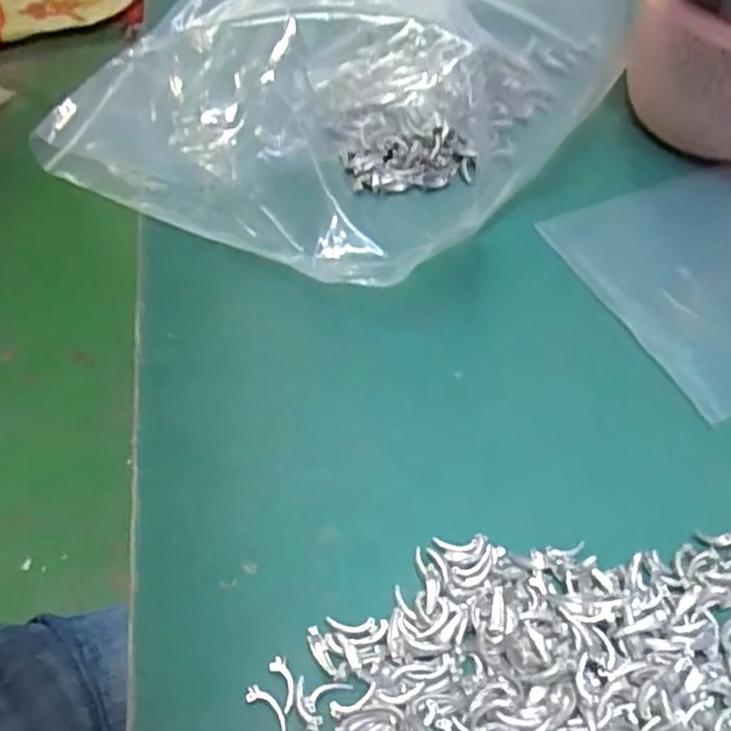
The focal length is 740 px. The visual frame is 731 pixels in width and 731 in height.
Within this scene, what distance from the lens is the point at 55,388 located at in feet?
4.090

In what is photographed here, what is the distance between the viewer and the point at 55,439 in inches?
46.96

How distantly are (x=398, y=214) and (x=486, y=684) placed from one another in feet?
0.896

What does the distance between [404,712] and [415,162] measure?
316 mm

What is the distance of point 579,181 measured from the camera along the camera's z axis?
463 mm

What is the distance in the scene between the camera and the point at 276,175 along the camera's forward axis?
0.420 metres

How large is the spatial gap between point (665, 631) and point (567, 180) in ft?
0.904

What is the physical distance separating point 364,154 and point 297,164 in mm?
64

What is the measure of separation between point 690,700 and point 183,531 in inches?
8.25

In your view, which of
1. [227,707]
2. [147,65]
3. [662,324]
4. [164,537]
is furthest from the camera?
[147,65]

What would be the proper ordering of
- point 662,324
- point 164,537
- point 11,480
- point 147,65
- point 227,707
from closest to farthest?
point 227,707 < point 164,537 < point 662,324 < point 147,65 < point 11,480

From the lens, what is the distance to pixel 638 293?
427 mm

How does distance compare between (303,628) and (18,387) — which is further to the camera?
(18,387)

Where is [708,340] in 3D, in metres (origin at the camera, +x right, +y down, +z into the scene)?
(0.183, -0.010, 0.414)

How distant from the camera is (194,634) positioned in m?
0.278

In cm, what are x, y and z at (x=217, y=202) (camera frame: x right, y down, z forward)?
(-8.7, -9.0, 43.9)

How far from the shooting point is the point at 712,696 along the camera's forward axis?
10.73 inches

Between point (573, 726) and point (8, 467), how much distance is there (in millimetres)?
1127

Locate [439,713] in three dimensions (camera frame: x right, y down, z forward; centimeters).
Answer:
(2.7, 13.0, 26.2)

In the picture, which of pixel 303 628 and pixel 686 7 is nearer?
pixel 303 628

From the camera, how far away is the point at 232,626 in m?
0.281

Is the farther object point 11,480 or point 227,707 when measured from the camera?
point 11,480

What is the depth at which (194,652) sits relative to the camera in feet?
0.896
